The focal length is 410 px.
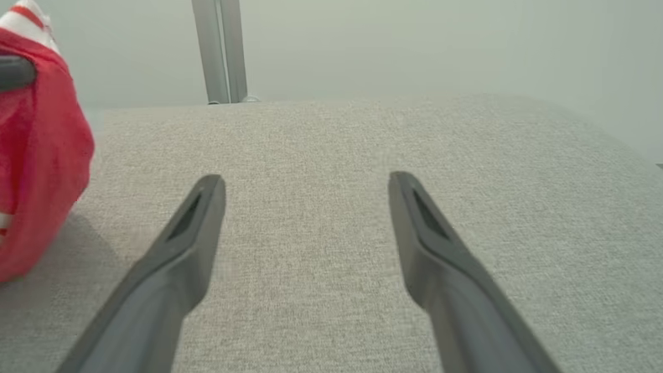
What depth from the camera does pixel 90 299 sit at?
0.218m

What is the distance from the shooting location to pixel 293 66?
72.1cm

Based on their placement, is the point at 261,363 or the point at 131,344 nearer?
the point at 131,344

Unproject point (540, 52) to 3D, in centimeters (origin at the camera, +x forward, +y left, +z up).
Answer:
(75.5, -37.1, 24.0)

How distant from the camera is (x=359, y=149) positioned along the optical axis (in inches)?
14.08

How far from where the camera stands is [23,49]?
141 mm

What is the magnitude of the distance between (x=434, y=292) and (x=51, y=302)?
0.723 ft

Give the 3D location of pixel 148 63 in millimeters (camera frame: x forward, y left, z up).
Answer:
(678, 318, 214)

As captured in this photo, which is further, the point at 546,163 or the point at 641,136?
the point at 641,136

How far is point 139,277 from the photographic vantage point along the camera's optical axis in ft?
0.243

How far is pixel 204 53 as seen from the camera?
0.684 meters

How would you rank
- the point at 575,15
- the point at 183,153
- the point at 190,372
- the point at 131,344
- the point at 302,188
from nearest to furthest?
the point at 131,344 → the point at 190,372 → the point at 302,188 → the point at 183,153 → the point at 575,15

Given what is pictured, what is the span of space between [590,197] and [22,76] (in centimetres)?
36.3

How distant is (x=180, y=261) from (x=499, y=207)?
0.271 metres

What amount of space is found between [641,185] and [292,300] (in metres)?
0.299

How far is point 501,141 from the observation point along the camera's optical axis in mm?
387

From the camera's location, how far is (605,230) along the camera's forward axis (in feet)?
0.973

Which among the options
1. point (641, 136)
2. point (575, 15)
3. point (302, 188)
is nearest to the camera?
point (302, 188)

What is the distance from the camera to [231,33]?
2.212 ft

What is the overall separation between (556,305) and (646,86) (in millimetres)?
790

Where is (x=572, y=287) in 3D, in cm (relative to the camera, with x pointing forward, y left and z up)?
(25.3, -13.6, -5.7)

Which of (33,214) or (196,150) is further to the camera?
(196,150)

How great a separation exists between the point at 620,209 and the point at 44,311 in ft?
1.241
